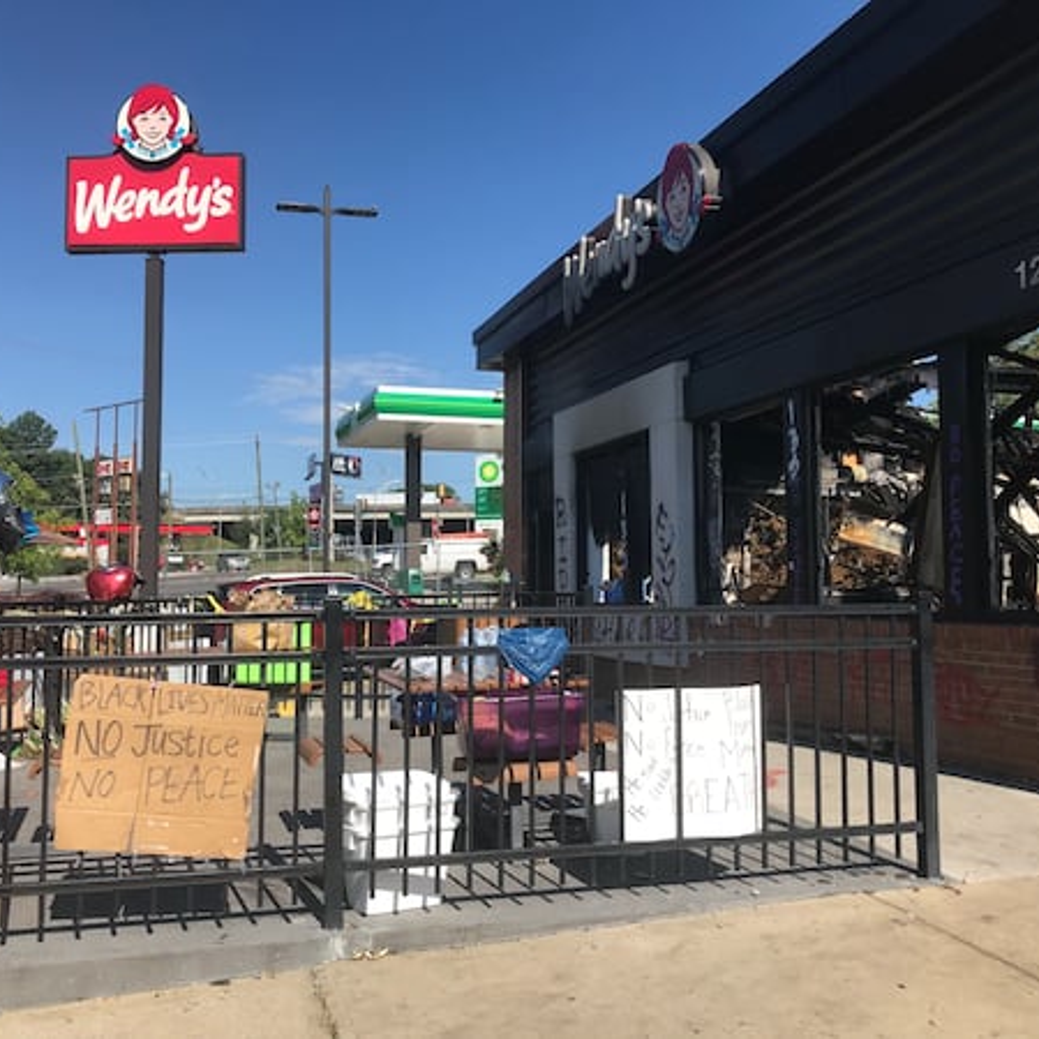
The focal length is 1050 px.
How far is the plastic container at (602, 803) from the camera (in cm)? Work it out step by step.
Opposite edges: (598, 770), (606, 845)
True span: about 39.5 cm
Span in the image = sqrt((606 - 598)^2 + (845 - 770)^2) = 75 px
Distance from the camera = focal length * true span / span in the image = 1050 * 39.5 / 75 = 553.0 cm
